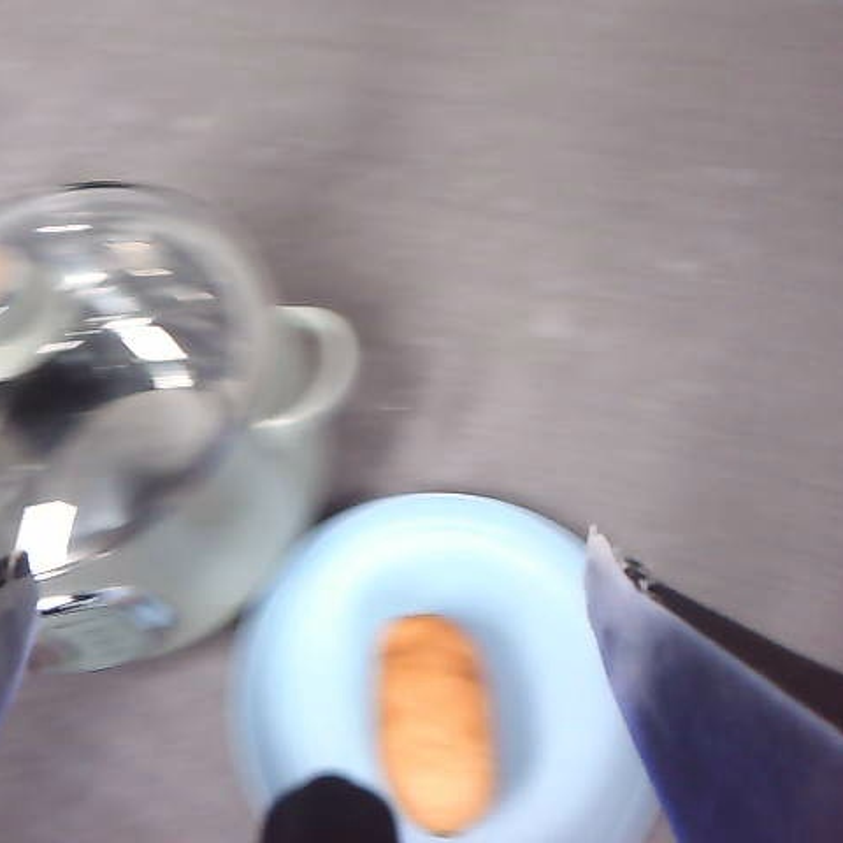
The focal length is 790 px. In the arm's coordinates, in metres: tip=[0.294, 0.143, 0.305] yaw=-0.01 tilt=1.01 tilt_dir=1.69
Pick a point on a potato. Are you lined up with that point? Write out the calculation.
Potato: at (434, 717)
Spot straight below the gripper: (434, 840)
Error right in the image: about 0.019 m
Error up in the image: about -0.035 m, ignoring height (the point only appears above the landing spot because of the viewpoint)
Image right, in the arm's axes = (cos(yaw), sin(yaw)) = (cos(-0.01), sin(-0.01)) = (1.000, -0.010)
Image up, in the arm's axes = (-sin(yaw), cos(yaw)) = (0.010, 1.000)
Move = error right * image right + error up * image up = 0.019 * (1.000, -0.010) + (-0.035) * (0.010, 1.000) = (0.019, -0.035) m
Goal = tip + move = (0.294, 0.143) + (0.019, -0.035) = (0.313, 0.108) m
Length of the move = sqrt(0.019^2 + (-0.035)^2) = 0.040 m
Lined up (within 0.02 m)? 0.040 >= 0.02, so no
